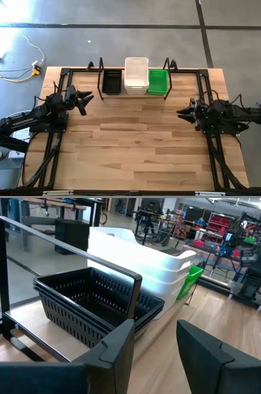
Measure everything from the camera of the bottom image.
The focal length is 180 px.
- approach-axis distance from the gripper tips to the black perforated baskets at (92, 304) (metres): 0.198
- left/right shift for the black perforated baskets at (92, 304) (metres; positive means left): 0.101
